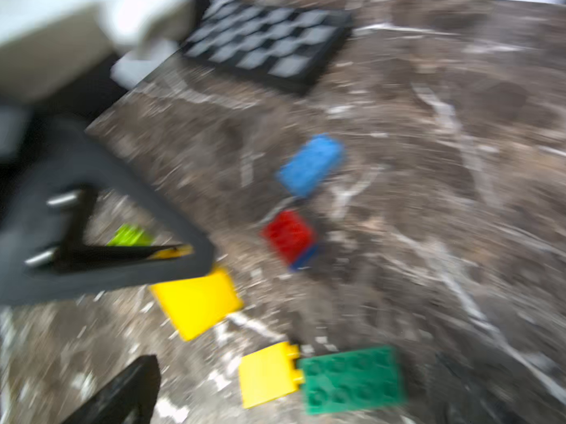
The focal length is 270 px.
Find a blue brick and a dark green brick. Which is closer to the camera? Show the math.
Blue brick: at (318, 157), depth: about 28.1 cm
Dark green brick: at (353, 380), depth: about 18.2 cm
Compare the depths: 18.2 < 28.1
Closer: dark green brick
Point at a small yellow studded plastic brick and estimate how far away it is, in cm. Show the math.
Position in the image: (270, 377)
Opposite edges: (240, 383), (294, 365)
Size in the image = sqrt((294 - 240)^2 + (383 - 365)^2) = 57 px
Physical size: about 4.3 cm
Depth = focal length * physical size / size in the image = 270 * 4.3 / 57 = 20.4 cm
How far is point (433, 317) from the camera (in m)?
0.205
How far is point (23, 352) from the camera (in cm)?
28.9
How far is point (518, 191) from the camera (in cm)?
23.2
